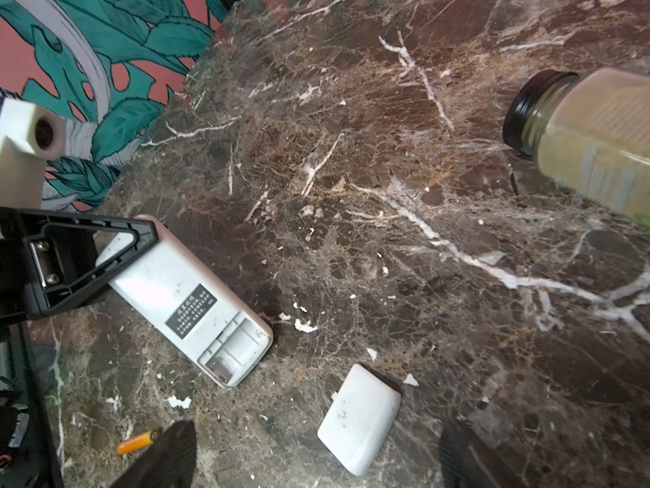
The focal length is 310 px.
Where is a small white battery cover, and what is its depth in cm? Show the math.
Position in the image: (357, 423)
Opposite edges: (330, 405), (386, 436)
Apparent size = sqrt((386 - 330)**2 + (436 - 405)**2) = 64 px
Real size ~ 3.7 cm
Depth = focal length * real size / apparent size = 310 * 3.7 / 64 = 17.9 cm
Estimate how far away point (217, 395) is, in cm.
25.5
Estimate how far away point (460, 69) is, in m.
0.26
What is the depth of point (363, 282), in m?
0.23
